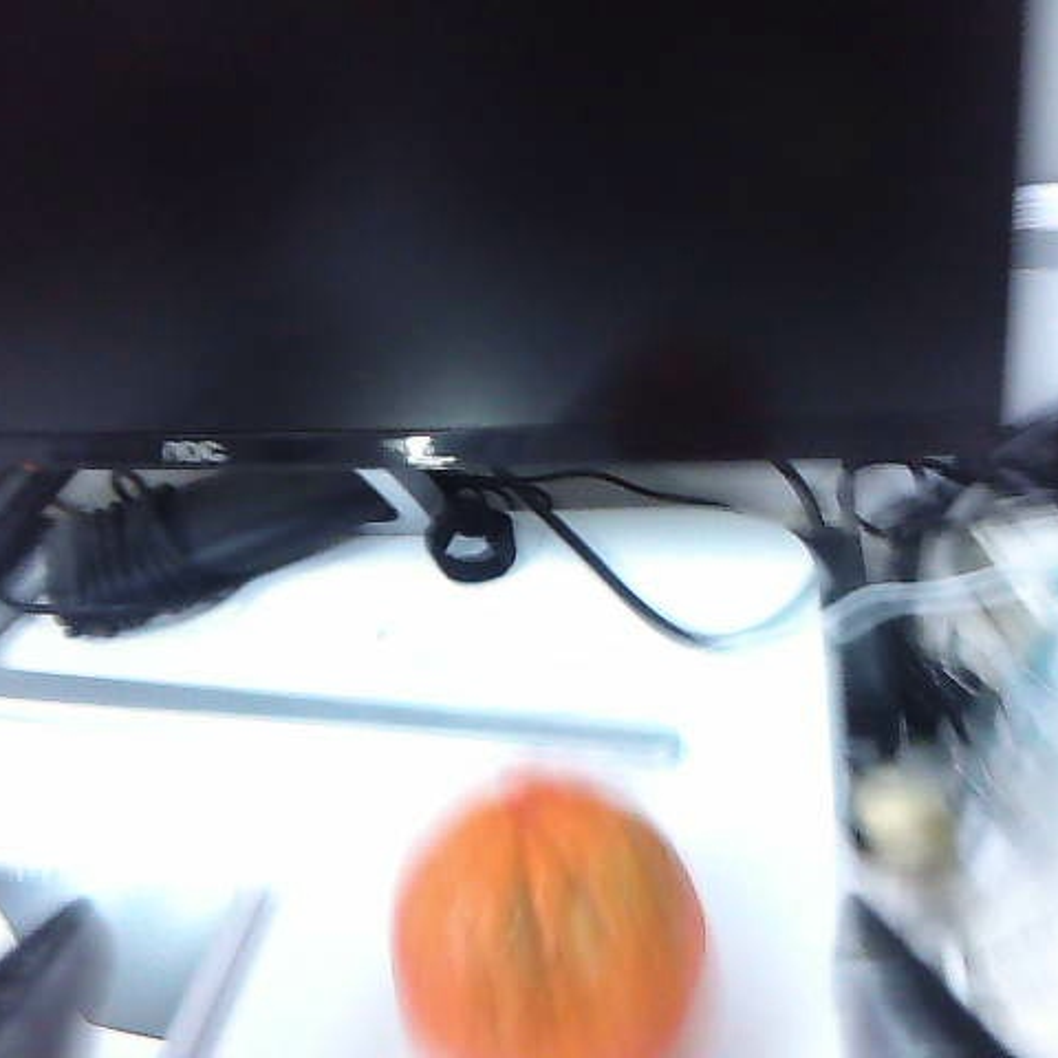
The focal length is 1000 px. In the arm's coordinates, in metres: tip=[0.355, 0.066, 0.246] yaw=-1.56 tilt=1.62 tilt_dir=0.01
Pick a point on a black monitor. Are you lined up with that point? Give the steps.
Black monitor: pixel (349, 232)
Spot straight below the gripper: below the image
Offset right in the image ≈ -0.062 m
Offset up in the image ≈ 0.250 m
Image right, in the arm's axes = (cos(yaw), sin(yaw)) = (cos(-1.56), sin(-1.56)) = (0.011, -1.000)
Image up, in the arm's axes = (-sin(yaw), cos(yaw)) = (1.000, 0.011)
Move = offset right × image right + offset up × image up = -0.062 × (0.011, -1.000) + 0.250 × (1.000, 0.011) = (0.249, 0.065) m
New position = tip + move = (0.355, 0.066) + (0.249, 0.065) = (0.604, 0.131) m
Distance to move = √(0.249² + 0.065²) = 0.257 m
Lined up (within 0.02 m)? 0.257 ≥ 0.02, so no
